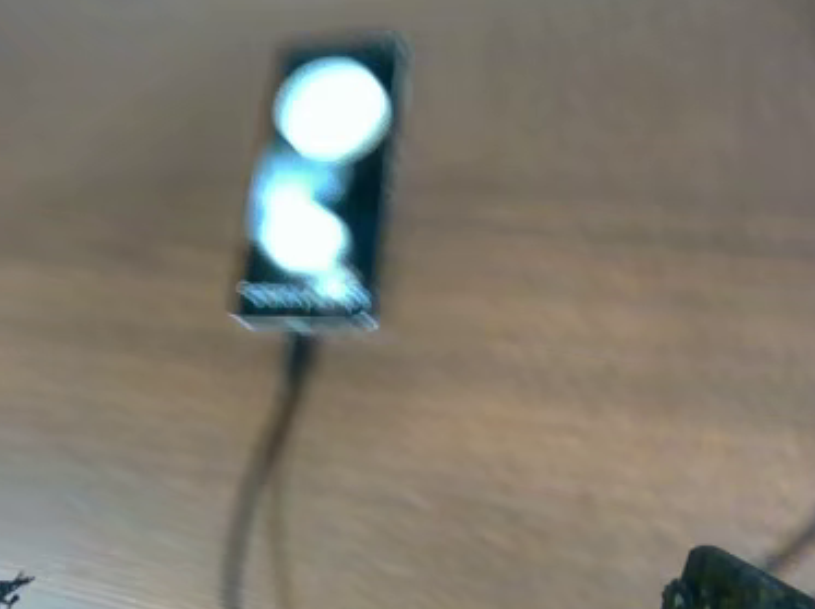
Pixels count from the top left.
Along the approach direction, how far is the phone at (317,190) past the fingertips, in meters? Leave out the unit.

0.279

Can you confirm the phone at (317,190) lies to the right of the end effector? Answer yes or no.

No.

